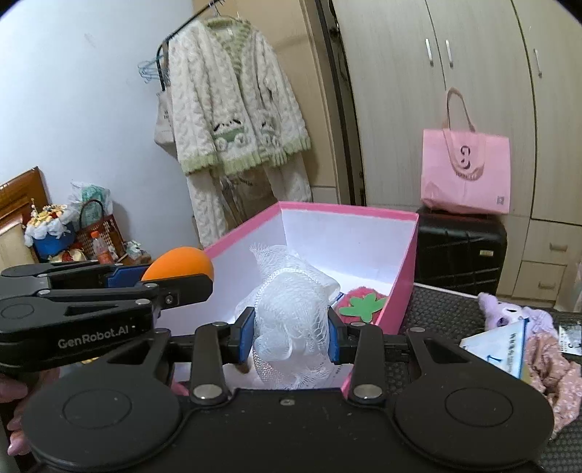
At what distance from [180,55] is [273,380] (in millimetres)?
1011

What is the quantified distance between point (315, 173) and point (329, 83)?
17.29 inches

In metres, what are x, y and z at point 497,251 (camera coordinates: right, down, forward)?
(0.656, -0.004, 0.659)

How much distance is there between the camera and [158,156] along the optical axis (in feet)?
4.261

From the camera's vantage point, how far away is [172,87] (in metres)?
0.755

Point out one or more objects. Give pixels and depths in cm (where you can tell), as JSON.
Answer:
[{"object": "pink box", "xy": [404, 276]}, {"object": "wipes pack", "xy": [506, 349], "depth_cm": 17.1}, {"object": "ball", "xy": [180, 263], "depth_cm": 17.7}, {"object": "pink bag", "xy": [466, 171], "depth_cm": 70.1}, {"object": "floral cloth", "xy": [553, 375]}, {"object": "white mesh bath pouf", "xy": [291, 309]}]

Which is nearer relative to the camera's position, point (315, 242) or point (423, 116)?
point (315, 242)

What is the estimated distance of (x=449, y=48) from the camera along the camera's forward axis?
1.950 feet

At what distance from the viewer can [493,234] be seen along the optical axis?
0.666m

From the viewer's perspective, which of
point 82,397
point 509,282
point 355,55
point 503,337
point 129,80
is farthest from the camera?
point 129,80

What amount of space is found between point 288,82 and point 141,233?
1.050m

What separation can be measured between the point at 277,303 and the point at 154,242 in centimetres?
144.7

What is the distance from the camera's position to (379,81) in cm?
79.7

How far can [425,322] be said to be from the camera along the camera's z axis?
0.288 metres

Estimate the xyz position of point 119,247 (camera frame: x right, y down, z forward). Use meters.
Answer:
(-0.722, -0.022, 1.011)

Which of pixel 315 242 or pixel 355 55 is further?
pixel 355 55

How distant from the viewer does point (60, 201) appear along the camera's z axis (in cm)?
92.7

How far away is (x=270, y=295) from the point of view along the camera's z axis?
0.130 meters
